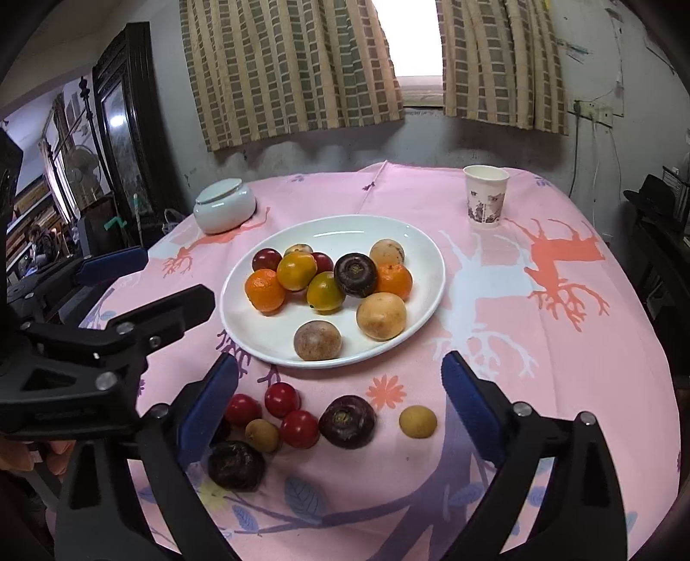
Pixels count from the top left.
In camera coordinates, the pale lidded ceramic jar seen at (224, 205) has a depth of 18.3 inches.
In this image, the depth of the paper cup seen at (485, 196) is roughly 12.5 inches.
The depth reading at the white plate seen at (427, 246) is 11.7 inches.
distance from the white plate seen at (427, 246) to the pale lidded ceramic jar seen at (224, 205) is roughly 15.0 inches
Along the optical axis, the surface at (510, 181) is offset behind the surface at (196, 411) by 14.7 inches.
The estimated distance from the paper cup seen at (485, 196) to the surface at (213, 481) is 17.2 inches.
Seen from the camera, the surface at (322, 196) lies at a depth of 20.1 inches.
